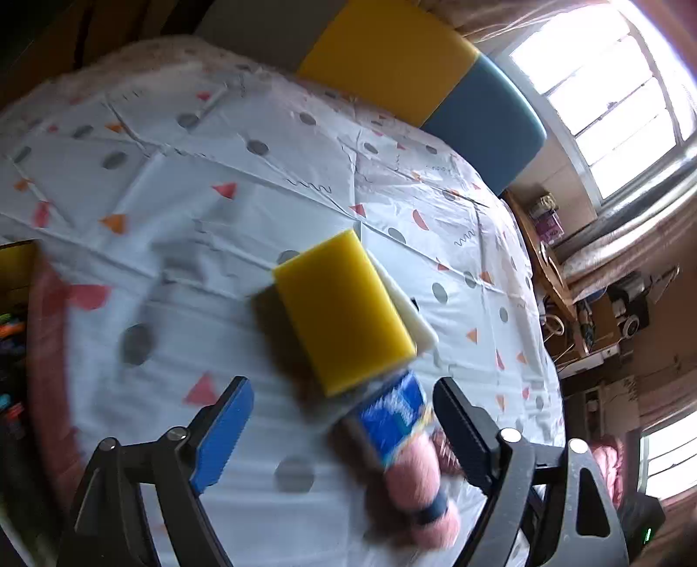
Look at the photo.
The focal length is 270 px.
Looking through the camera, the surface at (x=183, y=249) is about 17.8 cm away.
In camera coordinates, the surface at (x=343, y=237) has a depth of 18.5 cm.
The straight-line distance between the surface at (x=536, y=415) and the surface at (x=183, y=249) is 57.7 cm.
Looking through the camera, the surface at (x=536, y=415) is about 37.1 cm away.
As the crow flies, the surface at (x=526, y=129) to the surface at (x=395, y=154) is 55.1 cm.
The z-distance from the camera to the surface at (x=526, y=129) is 55.4 cm.
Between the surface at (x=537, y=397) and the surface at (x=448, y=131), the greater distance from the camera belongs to the surface at (x=448, y=131).
